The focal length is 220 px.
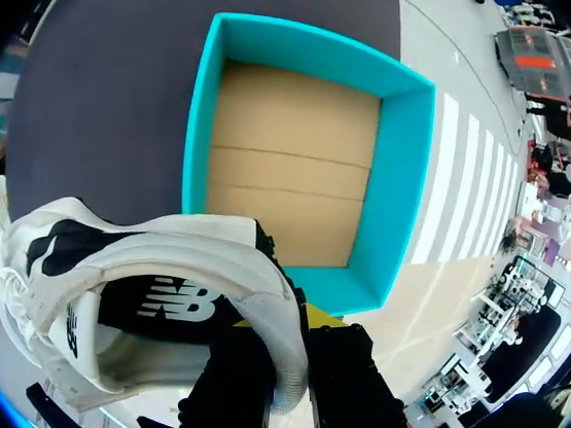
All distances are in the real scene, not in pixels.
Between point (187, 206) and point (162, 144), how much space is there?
0.171 meters

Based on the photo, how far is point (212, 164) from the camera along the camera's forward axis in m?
0.322

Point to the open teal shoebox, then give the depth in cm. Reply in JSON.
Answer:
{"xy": [198, 127], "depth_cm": 19.4}

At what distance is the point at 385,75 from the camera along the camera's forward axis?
241 mm

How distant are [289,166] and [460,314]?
3862mm

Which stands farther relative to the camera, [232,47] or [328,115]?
[328,115]

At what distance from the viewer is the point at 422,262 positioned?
5.269 feet

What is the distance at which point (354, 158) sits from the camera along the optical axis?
14.45 inches

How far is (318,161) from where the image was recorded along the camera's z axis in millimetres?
357

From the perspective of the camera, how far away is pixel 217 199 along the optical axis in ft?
1.123

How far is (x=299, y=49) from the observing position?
223 millimetres

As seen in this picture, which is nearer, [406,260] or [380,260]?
[380,260]

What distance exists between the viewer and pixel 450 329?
2453mm

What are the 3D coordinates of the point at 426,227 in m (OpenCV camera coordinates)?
(1.038, 0.090, 1.358)

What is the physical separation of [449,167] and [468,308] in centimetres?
321.4

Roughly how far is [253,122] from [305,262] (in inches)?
10.62

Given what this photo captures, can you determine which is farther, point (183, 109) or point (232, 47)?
point (183, 109)

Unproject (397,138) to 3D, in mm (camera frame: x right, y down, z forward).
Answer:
(182, -126, 307)
